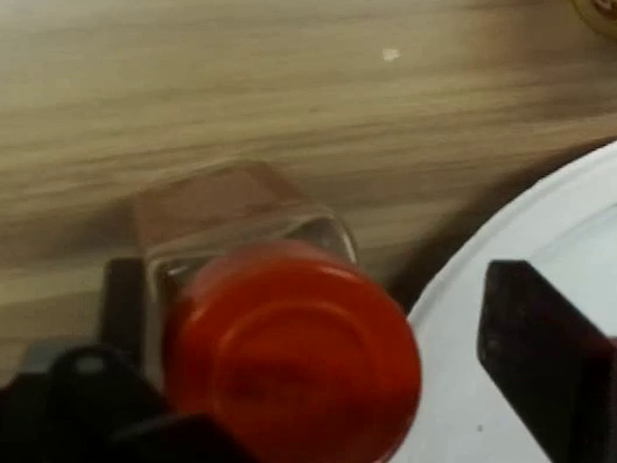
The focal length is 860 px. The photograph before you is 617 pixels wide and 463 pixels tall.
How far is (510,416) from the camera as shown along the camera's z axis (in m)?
0.28

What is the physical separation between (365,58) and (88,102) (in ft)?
0.26

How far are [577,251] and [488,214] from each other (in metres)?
0.03

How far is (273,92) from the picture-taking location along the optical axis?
241 millimetres

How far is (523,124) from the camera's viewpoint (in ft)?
0.85

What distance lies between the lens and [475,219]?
0.26 metres

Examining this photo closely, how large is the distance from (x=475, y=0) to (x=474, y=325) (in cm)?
9.1

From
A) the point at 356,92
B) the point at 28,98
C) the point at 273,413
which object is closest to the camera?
the point at 273,413

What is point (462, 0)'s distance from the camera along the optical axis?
0.25 m

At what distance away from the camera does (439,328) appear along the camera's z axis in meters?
0.24

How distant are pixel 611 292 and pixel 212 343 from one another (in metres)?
0.17

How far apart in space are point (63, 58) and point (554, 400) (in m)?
0.15

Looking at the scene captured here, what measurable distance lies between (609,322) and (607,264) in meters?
0.02

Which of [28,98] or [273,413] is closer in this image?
[273,413]

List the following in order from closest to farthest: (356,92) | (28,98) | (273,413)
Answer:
(273,413) → (28,98) → (356,92)

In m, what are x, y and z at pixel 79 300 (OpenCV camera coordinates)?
(-0.066, 0.020, 0.241)

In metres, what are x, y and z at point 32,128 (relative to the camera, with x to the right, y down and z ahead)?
(-0.076, -0.028, 0.228)

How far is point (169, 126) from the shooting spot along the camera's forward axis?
0.24 m

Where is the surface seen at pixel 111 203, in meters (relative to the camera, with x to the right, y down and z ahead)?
(-0.056, -0.008, 0.237)

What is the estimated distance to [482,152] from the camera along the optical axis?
25.8cm

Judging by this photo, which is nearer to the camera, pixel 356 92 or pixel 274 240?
pixel 274 240

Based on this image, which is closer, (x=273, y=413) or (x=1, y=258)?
(x=273, y=413)

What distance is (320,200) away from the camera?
0.25 meters
